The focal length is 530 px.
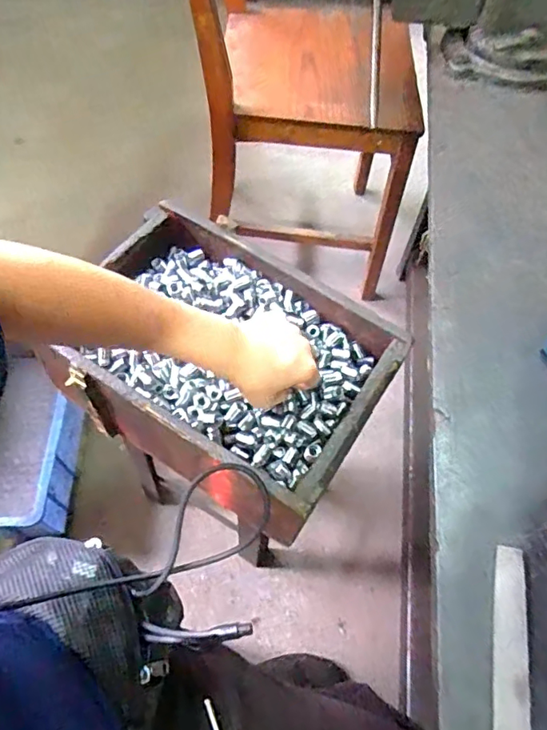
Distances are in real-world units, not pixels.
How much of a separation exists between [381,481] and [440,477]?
63.2cm

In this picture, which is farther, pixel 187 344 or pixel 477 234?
pixel 477 234

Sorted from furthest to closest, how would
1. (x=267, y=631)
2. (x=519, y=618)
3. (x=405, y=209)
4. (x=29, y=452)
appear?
(x=405, y=209)
(x=29, y=452)
(x=267, y=631)
(x=519, y=618)

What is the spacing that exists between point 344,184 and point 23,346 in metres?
0.918

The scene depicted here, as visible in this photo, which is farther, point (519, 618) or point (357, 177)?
point (357, 177)

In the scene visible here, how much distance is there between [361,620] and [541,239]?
670 millimetres

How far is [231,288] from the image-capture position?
0.621 metres

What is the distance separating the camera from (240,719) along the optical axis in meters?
0.481

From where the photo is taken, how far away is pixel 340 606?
0.918 m

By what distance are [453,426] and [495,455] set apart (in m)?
0.042

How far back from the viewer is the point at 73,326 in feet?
1.240

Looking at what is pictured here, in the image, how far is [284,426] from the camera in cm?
54.3

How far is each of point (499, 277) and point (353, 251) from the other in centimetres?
64.5

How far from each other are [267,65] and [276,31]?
0.355 feet

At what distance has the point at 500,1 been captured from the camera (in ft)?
2.247

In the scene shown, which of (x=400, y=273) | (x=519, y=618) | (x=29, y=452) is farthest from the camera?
(x=400, y=273)

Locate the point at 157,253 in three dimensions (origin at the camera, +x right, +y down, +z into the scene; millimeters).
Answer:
(-143, -138, 656)

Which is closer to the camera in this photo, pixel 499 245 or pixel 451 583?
pixel 451 583

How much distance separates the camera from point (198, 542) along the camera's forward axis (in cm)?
97.6

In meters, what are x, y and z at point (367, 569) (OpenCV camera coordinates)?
(0.168, 0.366, 0.947)

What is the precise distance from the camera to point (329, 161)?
4.760 ft

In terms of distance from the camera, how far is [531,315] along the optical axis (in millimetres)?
530

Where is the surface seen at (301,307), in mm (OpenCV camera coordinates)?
(33, -68, 627)
